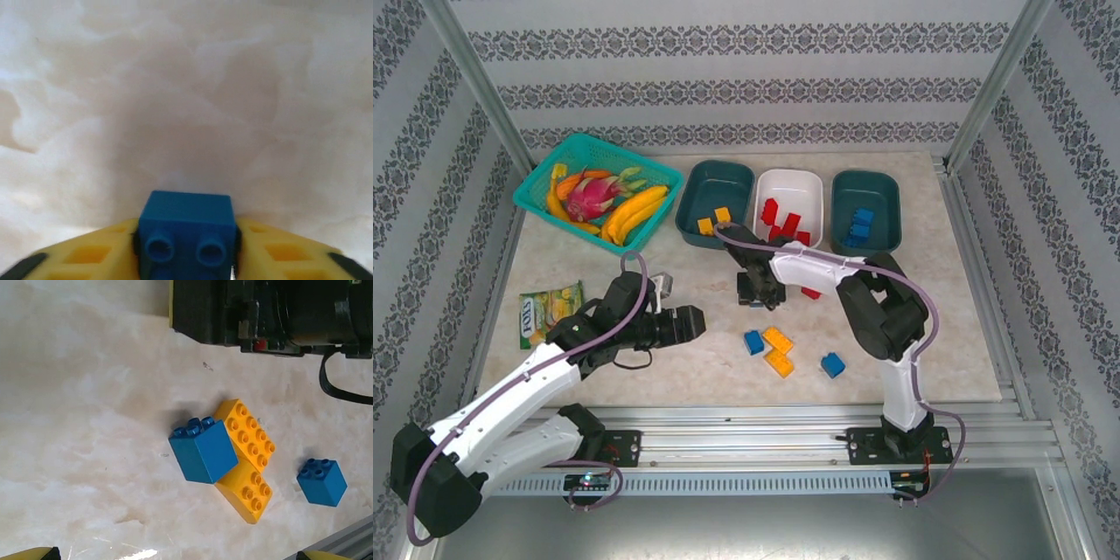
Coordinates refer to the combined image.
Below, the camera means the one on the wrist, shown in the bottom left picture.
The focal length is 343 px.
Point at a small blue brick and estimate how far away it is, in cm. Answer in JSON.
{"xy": [323, 482], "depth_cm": 34.3}
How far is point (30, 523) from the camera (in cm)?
20.4
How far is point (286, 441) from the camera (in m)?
0.355
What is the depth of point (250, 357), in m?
0.323
